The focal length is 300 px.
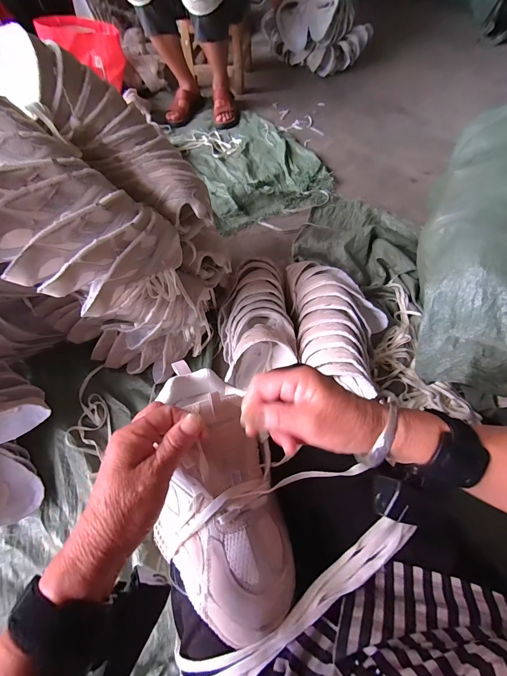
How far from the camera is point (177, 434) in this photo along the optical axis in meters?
0.25

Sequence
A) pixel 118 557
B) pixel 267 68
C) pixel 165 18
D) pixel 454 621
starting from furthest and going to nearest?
pixel 267 68
pixel 165 18
pixel 454 621
pixel 118 557

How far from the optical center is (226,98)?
1372 millimetres

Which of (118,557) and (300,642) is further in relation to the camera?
(300,642)

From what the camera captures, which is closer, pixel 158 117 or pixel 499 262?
pixel 499 262

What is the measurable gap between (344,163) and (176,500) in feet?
4.48

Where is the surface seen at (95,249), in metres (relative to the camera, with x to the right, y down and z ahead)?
(-0.241, -0.136, 0.460)

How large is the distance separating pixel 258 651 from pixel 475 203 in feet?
2.70

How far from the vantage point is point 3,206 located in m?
0.41

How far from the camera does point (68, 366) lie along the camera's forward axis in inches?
31.37

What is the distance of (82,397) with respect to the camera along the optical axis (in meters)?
0.77

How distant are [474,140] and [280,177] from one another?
628 mm

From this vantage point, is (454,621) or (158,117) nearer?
(454,621)

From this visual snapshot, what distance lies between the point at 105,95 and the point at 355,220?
83.6 centimetres

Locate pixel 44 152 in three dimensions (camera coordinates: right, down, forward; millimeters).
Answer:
(-302, -269, 437)

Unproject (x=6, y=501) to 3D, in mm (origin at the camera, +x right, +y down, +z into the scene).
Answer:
(-516, 343, 631)

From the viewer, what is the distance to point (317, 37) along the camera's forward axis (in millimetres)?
1436

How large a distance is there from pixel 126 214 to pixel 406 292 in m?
0.76

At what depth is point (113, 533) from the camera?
0.20m

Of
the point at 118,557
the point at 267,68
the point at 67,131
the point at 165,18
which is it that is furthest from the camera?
the point at 267,68

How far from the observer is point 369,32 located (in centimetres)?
148.7

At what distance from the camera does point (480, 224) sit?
0.60m

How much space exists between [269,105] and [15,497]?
5.822 feet
